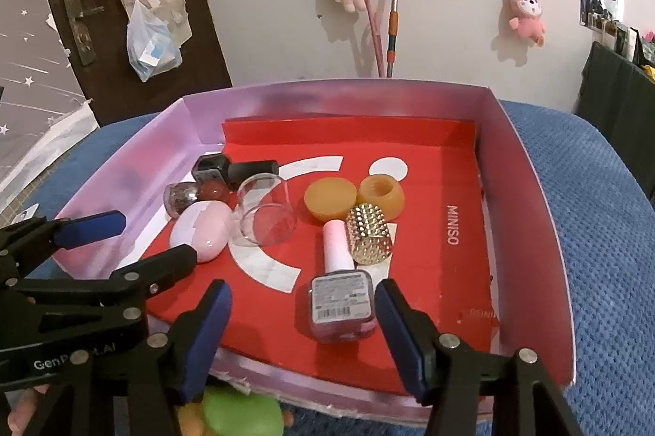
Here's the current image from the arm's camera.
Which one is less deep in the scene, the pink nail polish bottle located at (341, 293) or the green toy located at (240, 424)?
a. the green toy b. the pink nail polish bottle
a.
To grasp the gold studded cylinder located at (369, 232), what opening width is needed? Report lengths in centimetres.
2.6cm
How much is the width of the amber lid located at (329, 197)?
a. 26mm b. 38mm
b.
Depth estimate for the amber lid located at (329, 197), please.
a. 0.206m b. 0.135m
a.
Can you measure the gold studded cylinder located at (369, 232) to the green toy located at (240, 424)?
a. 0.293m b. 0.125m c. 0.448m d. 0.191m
b.
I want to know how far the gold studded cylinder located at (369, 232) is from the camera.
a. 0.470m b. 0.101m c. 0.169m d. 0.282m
c.
